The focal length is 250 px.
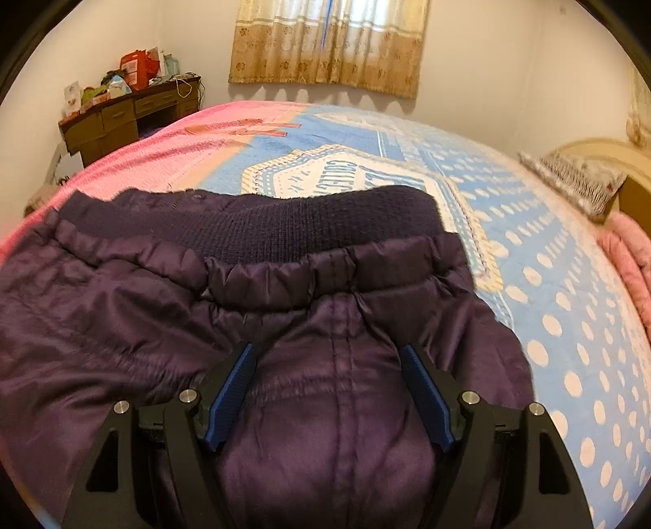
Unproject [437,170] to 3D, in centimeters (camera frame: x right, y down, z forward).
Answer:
(20.8, -21.1, 41.9)

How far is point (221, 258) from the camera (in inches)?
4.81

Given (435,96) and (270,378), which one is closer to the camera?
(270,378)

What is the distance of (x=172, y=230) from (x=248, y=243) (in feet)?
0.17

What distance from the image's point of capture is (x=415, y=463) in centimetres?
6.1

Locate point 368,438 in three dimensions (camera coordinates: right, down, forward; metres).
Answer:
(0.014, 0.055, 0.074)

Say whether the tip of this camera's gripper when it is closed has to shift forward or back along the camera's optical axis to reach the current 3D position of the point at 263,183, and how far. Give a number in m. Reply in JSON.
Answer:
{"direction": "forward", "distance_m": 0.167}

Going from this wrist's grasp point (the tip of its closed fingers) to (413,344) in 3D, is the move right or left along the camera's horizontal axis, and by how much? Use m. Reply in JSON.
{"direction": "right", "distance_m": 0.034}

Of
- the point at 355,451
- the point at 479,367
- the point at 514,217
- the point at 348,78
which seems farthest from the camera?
the point at 348,78

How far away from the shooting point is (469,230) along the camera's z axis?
0.885 ft

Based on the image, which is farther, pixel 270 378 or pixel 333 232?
pixel 333 232

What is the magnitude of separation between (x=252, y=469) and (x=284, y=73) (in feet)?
6.61

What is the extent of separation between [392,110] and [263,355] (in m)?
1.94

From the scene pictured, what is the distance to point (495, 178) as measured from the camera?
1.594 ft

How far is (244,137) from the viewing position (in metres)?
0.44

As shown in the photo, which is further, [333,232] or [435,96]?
[435,96]

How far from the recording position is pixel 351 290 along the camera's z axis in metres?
0.12

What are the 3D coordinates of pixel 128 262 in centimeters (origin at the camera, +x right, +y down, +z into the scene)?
(-11.2, -1.0, 10.7)

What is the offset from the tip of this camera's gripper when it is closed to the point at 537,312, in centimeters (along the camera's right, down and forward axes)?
(20.6, -0.4, 5.5)

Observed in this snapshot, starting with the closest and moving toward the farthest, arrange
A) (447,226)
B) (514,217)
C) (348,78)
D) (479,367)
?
(479,367) → (447,226) → (514,217) → (348,78)

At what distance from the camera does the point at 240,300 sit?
117 mm

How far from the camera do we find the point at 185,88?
1.25 m

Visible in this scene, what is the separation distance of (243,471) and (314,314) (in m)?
0.07

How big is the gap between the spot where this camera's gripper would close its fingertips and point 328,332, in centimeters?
2.1

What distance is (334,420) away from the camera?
0.08m

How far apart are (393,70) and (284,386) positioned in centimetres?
191.5
